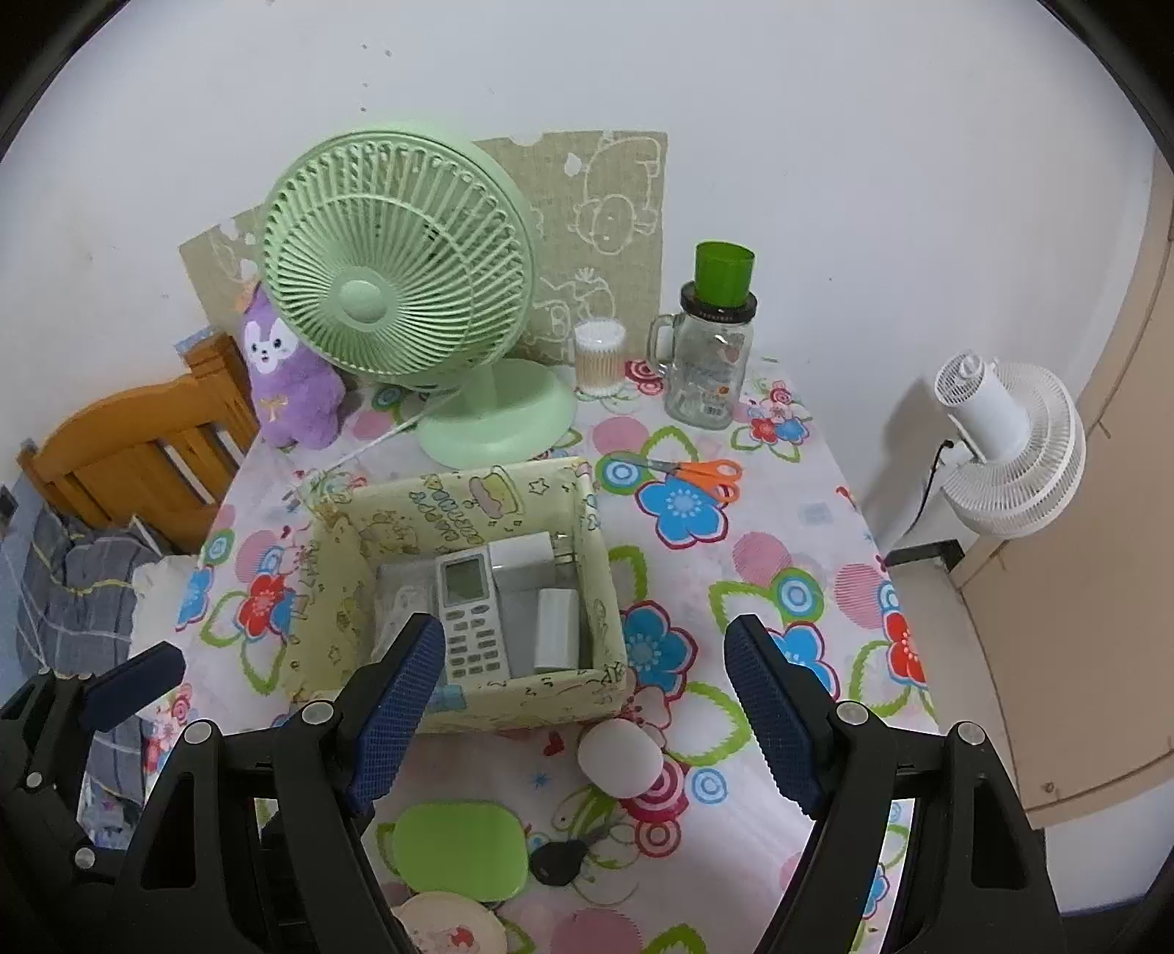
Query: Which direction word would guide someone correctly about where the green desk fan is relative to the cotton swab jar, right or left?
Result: Left.
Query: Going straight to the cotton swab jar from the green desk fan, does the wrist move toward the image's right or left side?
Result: Right.
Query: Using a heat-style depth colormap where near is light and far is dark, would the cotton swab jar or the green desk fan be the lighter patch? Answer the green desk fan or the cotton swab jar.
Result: The green desk fan.
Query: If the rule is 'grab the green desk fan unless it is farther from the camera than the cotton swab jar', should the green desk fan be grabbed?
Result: Yes.
